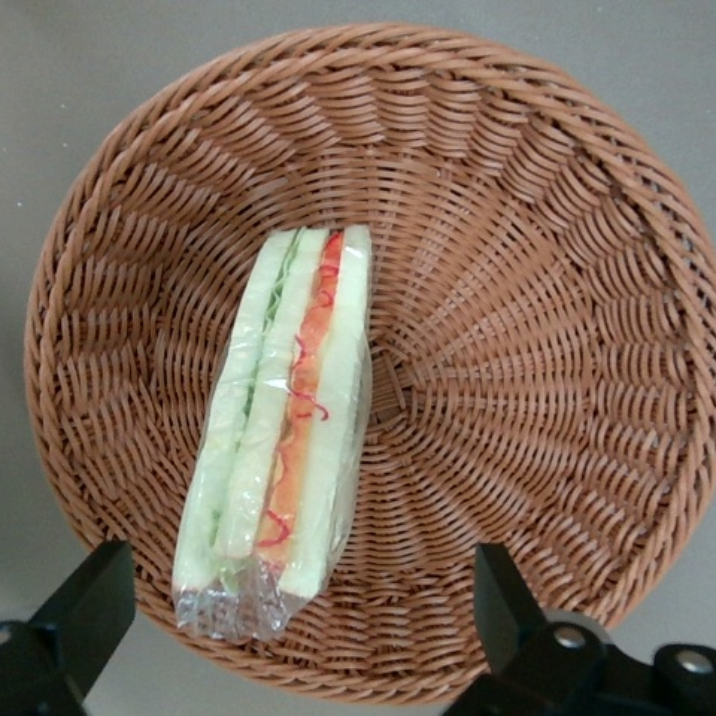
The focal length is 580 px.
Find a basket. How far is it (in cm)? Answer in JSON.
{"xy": [557, 297], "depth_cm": 26.0}
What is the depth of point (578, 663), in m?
0.097
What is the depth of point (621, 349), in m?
0.258
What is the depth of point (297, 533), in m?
0.184
